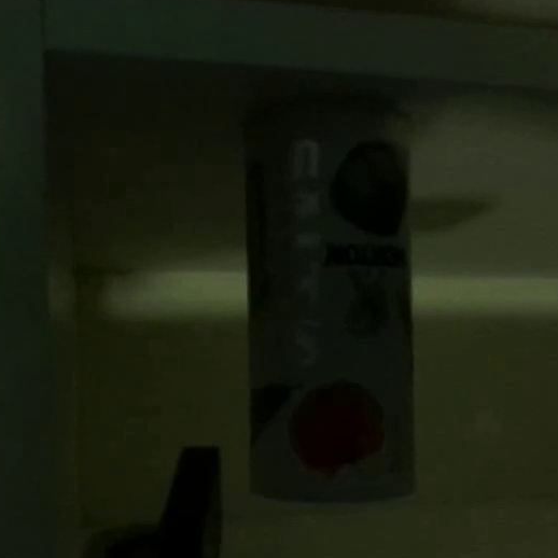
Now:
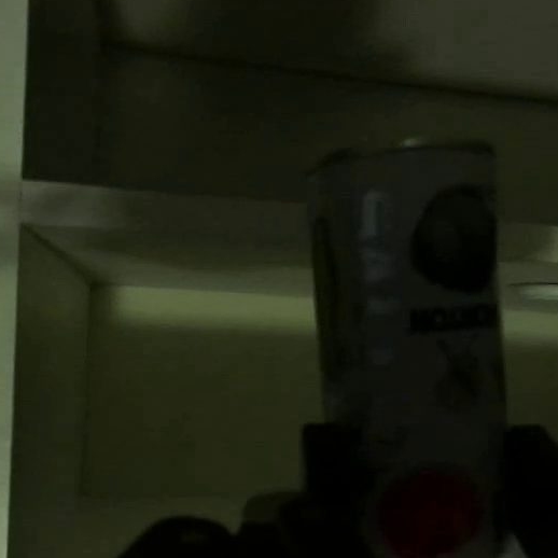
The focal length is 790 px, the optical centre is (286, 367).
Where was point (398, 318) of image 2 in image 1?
moved
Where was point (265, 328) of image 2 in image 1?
hidden
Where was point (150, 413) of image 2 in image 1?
[159, 422]
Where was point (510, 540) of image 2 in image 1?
on the gripper
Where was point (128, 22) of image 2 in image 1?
out of view
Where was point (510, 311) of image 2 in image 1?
out of view
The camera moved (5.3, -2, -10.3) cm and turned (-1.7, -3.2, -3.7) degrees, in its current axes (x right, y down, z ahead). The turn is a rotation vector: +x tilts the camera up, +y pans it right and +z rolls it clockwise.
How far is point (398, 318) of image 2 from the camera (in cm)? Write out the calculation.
Match in image 1: it moved, so can't triangulate
Depth: about 15.2 cm
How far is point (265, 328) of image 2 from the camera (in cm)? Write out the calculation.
Match in image 1: hidden, so can't triangulate
Depth: about 64.7 cm
